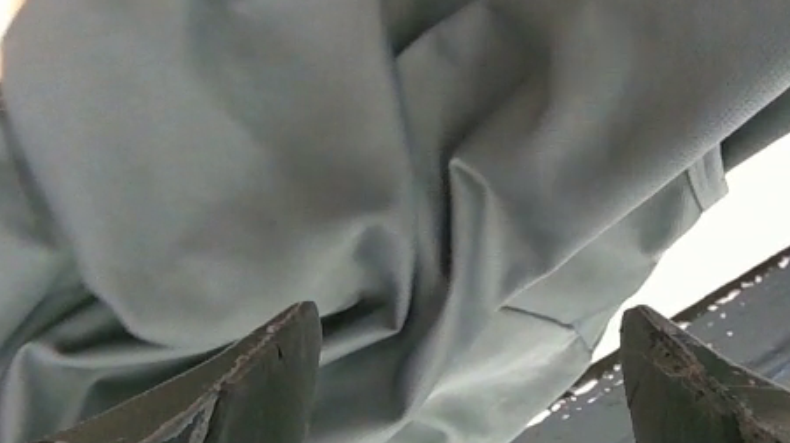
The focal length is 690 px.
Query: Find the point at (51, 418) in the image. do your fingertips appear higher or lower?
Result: higher
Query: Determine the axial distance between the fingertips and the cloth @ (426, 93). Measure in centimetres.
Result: 11.5 centimetres
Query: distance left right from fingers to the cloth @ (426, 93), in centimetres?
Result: left: 1.7 centimetres
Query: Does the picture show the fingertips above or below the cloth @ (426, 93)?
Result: below
